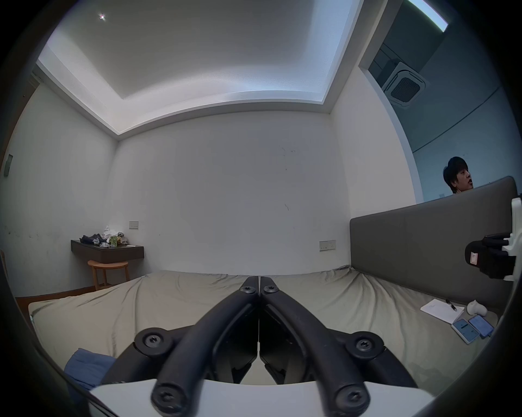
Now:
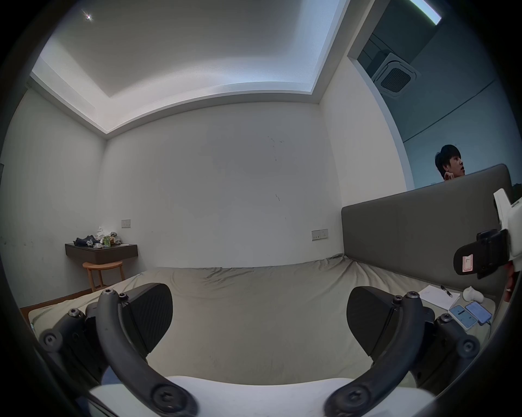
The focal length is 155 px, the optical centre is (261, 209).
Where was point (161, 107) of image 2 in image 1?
[173, 112]
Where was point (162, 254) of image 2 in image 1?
[169, 258]
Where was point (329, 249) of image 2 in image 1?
[336, 260]
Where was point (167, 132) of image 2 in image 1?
[179, 137]
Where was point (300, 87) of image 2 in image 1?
[312, 96]
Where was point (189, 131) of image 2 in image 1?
[201, 137]
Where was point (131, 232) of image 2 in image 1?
[138, 233]
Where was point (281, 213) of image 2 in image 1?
[289, 223]
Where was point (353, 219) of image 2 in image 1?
[362, 231]
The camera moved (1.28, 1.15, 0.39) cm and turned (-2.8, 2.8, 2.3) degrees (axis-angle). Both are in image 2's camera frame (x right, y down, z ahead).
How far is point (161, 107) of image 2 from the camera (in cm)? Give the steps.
Match in image 1: (173, 112)
Lens distortion: too large to triangulate
Depth: about 142.1 cm
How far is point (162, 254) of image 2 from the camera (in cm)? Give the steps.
Match in image 1: (169, 258)
Lens distortion: too large to triangulate
Depth: about 139.0 cm
